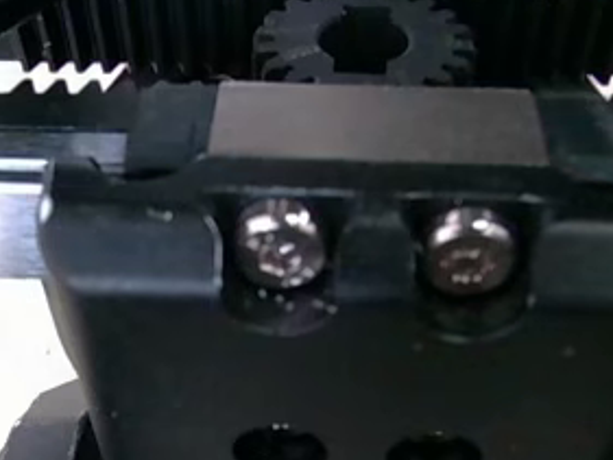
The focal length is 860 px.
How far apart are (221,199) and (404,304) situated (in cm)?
1.3

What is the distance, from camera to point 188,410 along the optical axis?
60 mm

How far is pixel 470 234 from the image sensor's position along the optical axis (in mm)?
53

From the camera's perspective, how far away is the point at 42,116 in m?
0.061

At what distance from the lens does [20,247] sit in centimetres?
6.1

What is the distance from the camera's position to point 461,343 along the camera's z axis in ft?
0.185

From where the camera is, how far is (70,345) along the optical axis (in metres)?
0.058

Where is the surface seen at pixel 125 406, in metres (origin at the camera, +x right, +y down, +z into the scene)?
(-0.013, 0.012, 0.060)

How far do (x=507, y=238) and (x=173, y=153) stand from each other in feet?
0.070

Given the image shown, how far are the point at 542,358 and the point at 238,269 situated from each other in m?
0.021

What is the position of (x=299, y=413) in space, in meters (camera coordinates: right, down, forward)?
(-0.001, 0.013, 0.060)

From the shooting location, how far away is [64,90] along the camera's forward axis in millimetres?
66

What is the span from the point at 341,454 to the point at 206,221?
0.068 feet

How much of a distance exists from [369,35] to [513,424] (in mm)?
33

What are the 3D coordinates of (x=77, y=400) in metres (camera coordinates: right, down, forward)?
(-0.021, 0.015, 0.076)

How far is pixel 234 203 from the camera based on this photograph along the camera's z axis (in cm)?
5.4

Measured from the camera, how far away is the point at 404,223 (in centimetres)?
5.4
